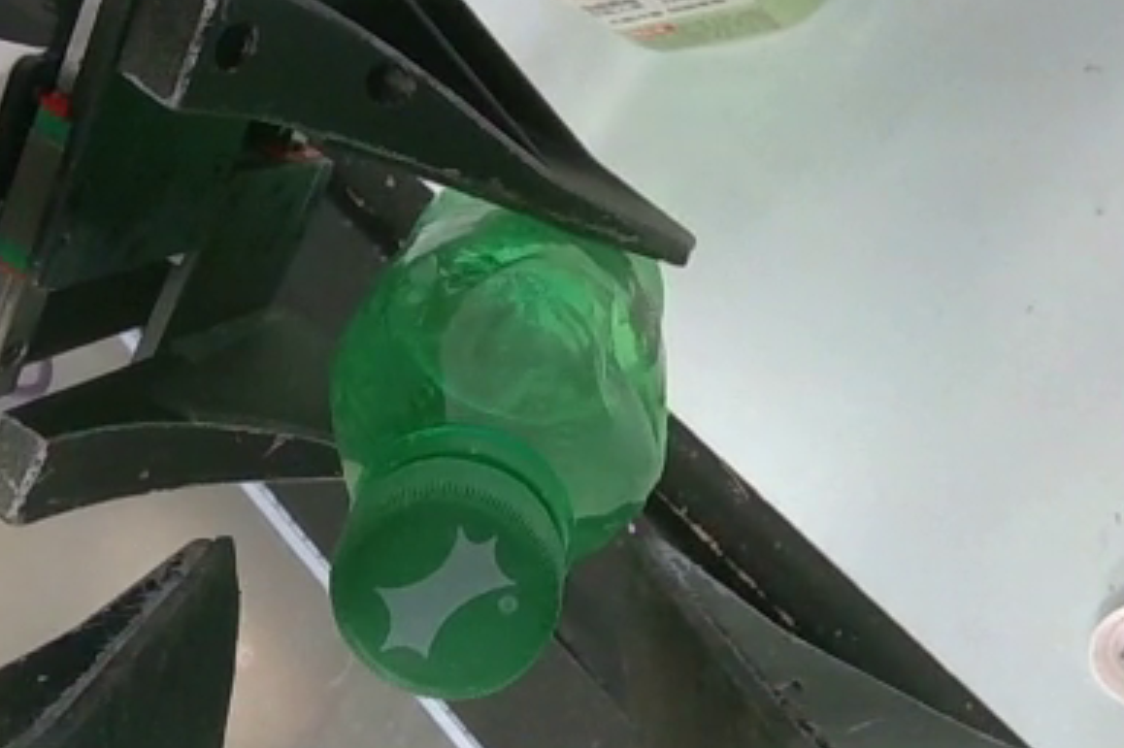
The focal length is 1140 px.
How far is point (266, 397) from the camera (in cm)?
23.4
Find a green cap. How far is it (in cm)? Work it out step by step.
Position in the image: (452, 557)
Opposite edges: (412, 691), (487, 464)
Apparent size = √((487 − 412)² + (691 − 464)²) = 239 px
True size ≈ 3.0 cm
Distance from the camera = focal length × true size / apparent size = 1140 × 3.0 / 239 = 14.3 cm
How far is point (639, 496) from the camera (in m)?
0.19
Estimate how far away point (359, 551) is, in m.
0.14
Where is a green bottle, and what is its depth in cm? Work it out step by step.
Position in the image: (496, 374)
Opposite edges: (334, 404), (635, 514)
Apparent size = √((635 − 334)² + (514 − 404)²) = 320 px
True size ≈ 5.3 cm
Distance from the camera = focal length × true size / apparent size = 1140 × 5.3 / 320 = 18.9 cm
